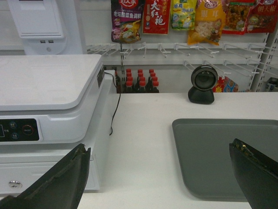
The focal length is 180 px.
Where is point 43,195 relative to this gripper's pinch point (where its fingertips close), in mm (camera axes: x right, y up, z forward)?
(-46, -10, -36)

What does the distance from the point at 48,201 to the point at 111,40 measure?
1.057m

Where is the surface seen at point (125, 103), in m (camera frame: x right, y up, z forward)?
(-0.068, 0.017, 0.651)

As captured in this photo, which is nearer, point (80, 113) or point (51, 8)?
point (80, 113)

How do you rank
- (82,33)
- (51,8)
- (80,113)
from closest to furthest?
(80,113)
(51,8)
(82,33)

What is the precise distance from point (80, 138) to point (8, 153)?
4.57 inches

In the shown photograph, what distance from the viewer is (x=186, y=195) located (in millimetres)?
335

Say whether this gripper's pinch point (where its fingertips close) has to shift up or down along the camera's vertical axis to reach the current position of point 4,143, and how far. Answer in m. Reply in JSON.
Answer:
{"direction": "down", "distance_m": 0.031}

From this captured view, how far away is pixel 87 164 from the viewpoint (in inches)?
4.12

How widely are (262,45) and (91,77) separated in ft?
3.722

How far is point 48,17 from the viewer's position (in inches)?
18.95

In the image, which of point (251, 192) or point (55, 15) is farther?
point (55, 15)

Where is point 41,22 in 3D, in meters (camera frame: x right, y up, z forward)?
(-0.285, 0.236, 0.487)

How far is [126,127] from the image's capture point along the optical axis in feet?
1.718

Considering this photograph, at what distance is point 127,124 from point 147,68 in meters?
0.651

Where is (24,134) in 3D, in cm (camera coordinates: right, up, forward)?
(-17.7, -4.1, 26.1)

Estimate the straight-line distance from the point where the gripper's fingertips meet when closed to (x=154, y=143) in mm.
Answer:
372

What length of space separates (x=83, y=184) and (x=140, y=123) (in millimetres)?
449

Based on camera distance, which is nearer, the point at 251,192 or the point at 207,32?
the point at 251,192

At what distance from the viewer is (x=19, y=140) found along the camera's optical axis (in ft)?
0.862

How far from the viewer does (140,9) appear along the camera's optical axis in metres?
0.910

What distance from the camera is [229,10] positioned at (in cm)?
93.6

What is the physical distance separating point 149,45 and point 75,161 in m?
1.030

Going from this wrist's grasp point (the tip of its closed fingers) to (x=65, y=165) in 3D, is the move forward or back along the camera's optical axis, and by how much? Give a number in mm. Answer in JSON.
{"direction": "back", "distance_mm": 21}

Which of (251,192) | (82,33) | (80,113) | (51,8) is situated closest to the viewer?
(251,192)

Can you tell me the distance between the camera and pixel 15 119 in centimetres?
25.5

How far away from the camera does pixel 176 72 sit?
1143 mm
